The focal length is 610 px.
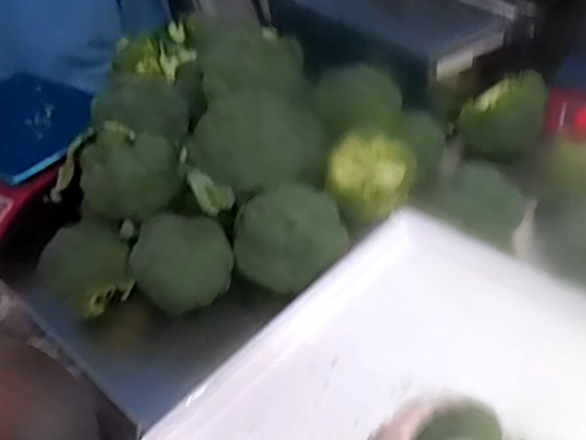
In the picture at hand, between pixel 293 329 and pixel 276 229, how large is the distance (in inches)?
5.58

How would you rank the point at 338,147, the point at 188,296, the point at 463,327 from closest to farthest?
1. the point at 463,327
2. the point at 188,296
3. the point at 338,147

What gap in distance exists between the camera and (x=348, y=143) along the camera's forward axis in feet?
2.822

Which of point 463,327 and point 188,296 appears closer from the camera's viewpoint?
point 463,327

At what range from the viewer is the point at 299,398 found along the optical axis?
0.624 m

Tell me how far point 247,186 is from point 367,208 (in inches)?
6.44

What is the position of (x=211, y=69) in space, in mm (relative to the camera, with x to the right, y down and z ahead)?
(-103, -204, 902)

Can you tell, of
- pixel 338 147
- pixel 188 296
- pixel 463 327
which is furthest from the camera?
pixel 338 147

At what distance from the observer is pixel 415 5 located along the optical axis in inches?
45.58

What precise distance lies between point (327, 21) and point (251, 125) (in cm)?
55.6

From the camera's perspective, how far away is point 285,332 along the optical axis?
2.210 feet

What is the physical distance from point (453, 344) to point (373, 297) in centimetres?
10.7

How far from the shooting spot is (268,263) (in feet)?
2.521

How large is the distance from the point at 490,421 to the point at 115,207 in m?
0.486

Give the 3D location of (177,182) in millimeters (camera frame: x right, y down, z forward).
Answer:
(-131, -43, 785)

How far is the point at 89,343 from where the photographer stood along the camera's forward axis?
0.844 metres

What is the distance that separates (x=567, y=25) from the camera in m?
1.086

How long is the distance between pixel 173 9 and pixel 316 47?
305 millimetres

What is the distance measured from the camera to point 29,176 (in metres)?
0.936

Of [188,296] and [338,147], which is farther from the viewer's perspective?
[338,147]

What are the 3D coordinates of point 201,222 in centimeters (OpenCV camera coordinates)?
(-10.7, 0.6, 80.7)

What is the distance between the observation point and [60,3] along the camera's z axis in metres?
1.317
